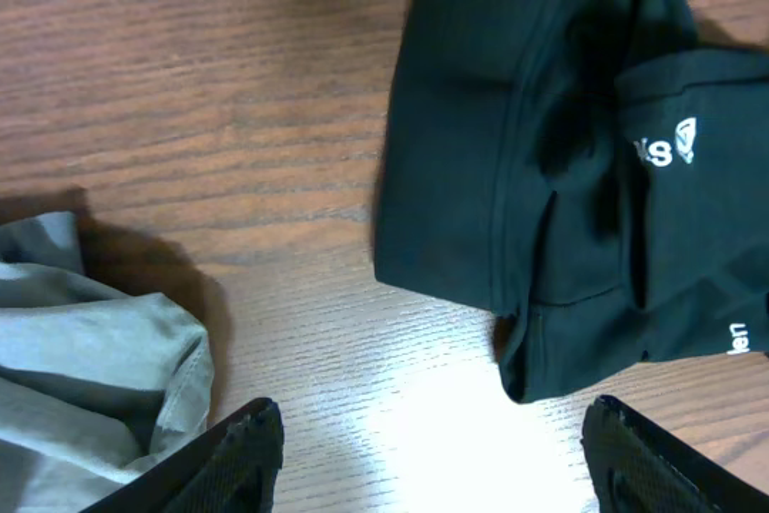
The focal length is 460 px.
- how much do we shift the wrist sideways to center the fingers on the logo @ (736,328)
(Unit: cm) Number only. Count right as positive.
= +17.2
- From the fingertips, how far forward (along the gripper axis) is the logo @ (736,328) in cm? Number only.
= 14.6
